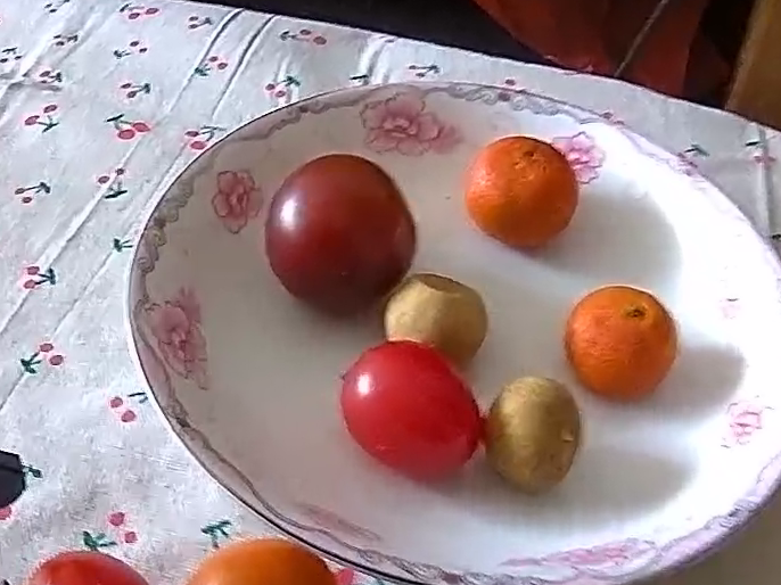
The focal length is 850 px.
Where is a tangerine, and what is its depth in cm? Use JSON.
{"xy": [622, 334], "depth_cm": 19.8}
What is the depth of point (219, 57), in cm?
31.4
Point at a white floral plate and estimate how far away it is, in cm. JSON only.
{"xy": [243, 370], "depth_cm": 21.6}
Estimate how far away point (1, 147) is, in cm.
29.1
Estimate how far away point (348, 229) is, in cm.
21.0
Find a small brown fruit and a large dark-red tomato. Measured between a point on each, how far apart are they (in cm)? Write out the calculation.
Small brown fruit: at (533, 421), depth ~ 18.3 cm
Large dark-red tomato: at (337, 231), depth ~ 21.1 cm
Offset across the image ~ 6.3 cm
Depth offset = 21.1 - 18.3 = 2.8 cm
Total distance = sqrt(offset across the image**2 + depth offset**2) = sqrt(6.3**2 + 2.8**2) = 6.9 cm
